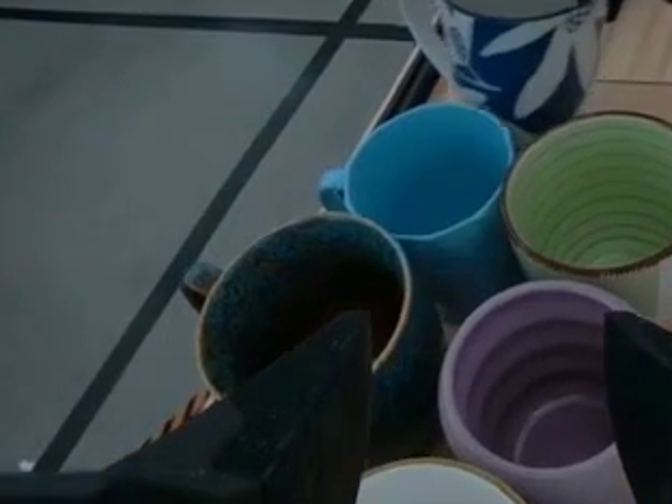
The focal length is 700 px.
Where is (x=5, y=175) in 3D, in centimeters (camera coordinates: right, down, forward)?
(-110.2, -26.1, 251.8)

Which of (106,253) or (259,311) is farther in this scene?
(106,253)

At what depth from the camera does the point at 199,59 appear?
2.501 metres

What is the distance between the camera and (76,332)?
1.941 meters

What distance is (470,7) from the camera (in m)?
0.322

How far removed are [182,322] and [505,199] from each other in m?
1.597

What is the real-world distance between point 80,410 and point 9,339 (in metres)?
0.394

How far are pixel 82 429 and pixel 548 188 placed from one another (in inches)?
64.75

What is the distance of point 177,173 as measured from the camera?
2.176 metres

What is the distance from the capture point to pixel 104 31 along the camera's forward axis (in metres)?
2.884

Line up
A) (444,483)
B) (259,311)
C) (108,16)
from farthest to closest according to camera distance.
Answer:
(108,16) → (259,311) → (444,483)

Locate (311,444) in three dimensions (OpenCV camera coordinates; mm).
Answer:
(-2, 20, 73)

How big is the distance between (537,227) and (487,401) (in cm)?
8.0

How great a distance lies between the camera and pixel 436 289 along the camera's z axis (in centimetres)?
34.6

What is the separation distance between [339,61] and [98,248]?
90.9 centimetres

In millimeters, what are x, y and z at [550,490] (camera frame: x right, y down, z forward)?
(71, 78, 224)

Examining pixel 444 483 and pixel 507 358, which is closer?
pixel 444 483

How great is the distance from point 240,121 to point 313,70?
283 millimetres

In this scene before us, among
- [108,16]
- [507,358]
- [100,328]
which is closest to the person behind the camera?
[507,358]

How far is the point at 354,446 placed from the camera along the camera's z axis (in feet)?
0.306

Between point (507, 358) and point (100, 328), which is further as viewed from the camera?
point (100, 328)

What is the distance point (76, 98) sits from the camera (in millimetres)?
2650

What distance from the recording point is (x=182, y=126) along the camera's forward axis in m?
2.311
